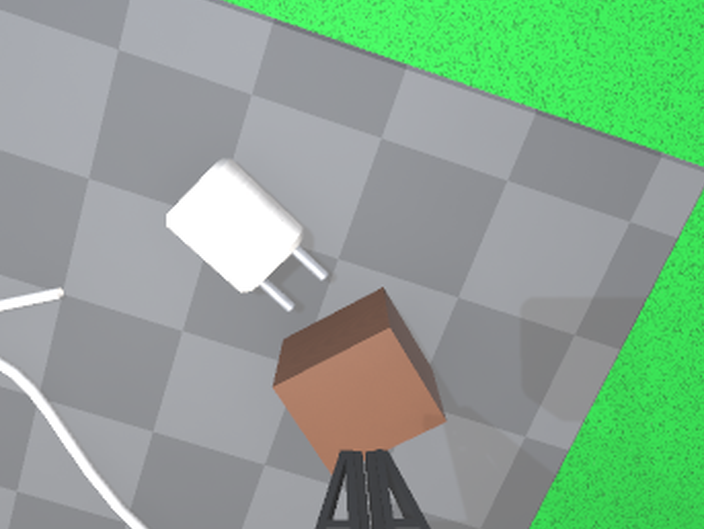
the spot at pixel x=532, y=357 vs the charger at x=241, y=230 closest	charger at x=241, y=230
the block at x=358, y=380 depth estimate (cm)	21
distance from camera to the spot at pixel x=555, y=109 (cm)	83
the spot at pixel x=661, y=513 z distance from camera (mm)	1097
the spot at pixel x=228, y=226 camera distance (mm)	205
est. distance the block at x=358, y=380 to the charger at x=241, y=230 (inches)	3
